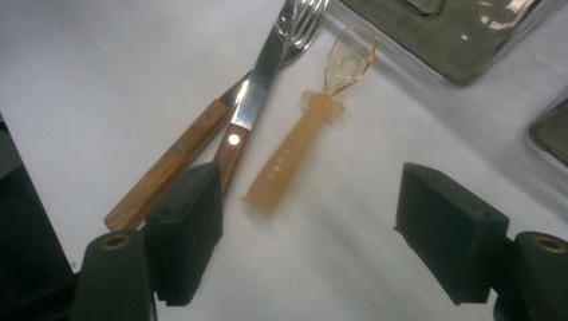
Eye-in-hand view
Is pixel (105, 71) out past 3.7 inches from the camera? yes
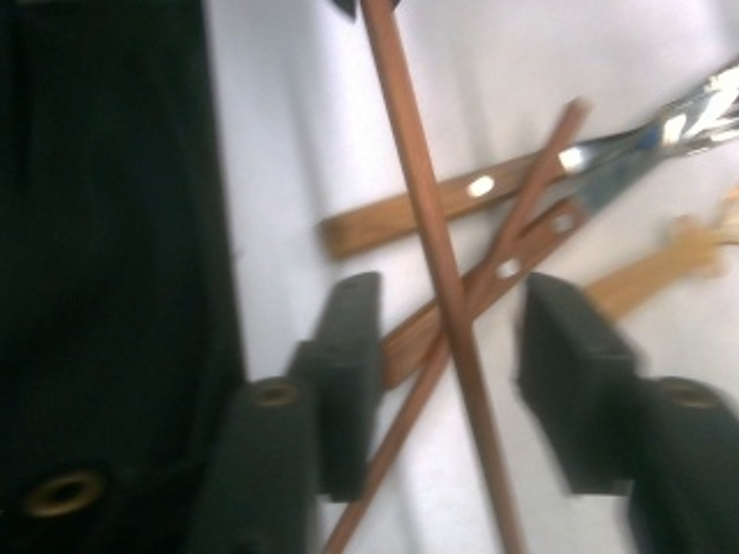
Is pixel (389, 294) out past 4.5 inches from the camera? yes
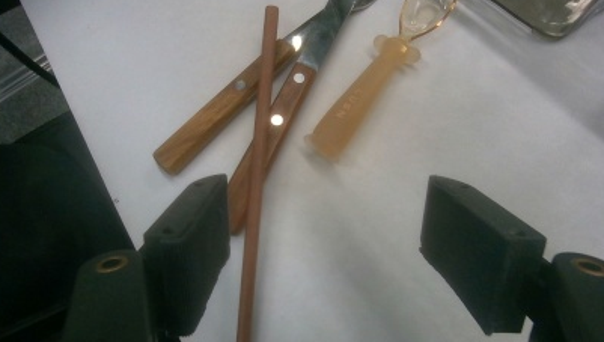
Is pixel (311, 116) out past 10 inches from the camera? no
